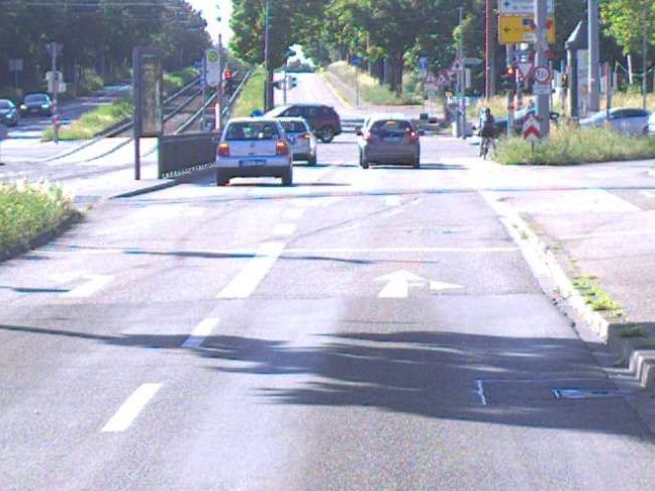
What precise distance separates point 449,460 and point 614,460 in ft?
2.45

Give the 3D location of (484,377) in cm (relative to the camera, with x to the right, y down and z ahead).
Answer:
(91, 76, 2008)

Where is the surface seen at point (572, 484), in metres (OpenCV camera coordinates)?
(1.02, 0.99, 14.43)

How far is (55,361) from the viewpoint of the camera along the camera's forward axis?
844 inches

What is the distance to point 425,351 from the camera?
878 inches

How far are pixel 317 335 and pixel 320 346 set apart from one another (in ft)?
3.47

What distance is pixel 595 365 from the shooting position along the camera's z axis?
69.1 feet

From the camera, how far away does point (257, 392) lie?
19154 mm

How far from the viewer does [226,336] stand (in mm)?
23691

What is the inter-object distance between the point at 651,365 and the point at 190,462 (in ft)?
20.7

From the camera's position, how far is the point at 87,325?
24.8 m

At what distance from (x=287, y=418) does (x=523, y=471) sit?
2636 millimetres

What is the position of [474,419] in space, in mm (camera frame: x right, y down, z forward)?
(739, 874, 17465)

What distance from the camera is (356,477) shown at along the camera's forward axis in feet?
48.3

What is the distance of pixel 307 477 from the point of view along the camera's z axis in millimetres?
14598

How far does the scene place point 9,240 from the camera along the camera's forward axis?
3483 centimetres

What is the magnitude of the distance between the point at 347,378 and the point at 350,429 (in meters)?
2.99
